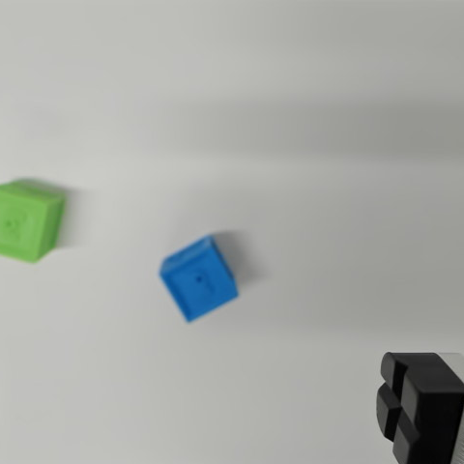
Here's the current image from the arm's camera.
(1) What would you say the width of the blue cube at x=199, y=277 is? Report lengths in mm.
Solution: About 56mm
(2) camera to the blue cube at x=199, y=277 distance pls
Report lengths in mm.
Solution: About 428mm
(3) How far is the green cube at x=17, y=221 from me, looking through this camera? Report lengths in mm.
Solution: About 425mm
